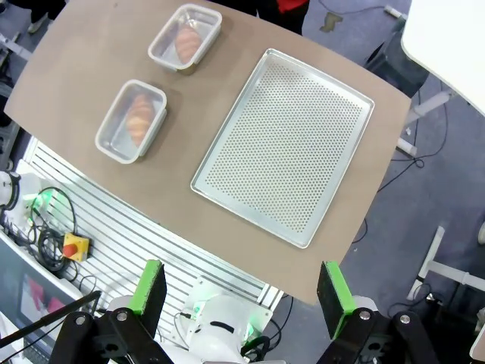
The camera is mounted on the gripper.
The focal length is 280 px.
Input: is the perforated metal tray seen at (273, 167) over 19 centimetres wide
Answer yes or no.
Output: Yes
